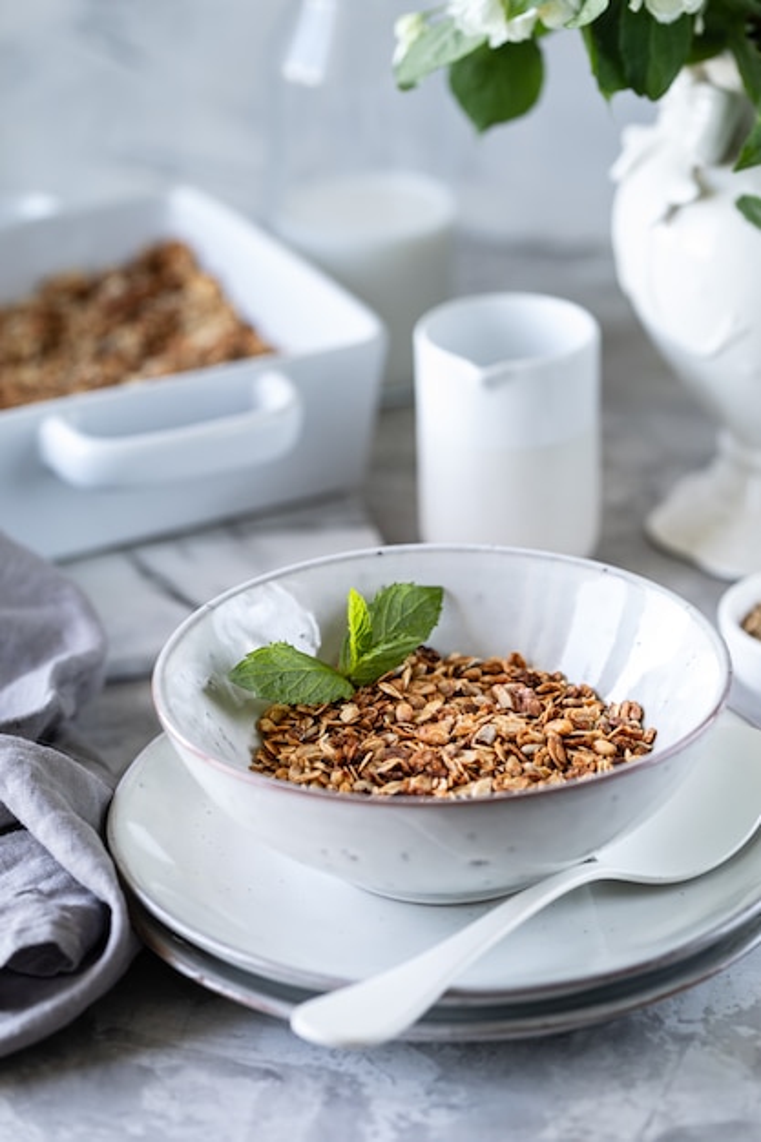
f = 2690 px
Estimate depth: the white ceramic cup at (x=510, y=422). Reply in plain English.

Maybe 98.1 cm.

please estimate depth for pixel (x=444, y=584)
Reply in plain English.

Roughly 87.2 cm.

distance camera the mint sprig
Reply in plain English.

84.5 cm.

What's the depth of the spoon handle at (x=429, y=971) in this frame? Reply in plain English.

Depth: 72.4 cm.

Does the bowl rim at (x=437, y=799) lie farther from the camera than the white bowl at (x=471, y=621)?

No

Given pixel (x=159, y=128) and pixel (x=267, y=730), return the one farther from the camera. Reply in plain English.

Pixel (x=159, y=128), it's more distant.

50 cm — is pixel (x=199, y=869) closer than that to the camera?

No

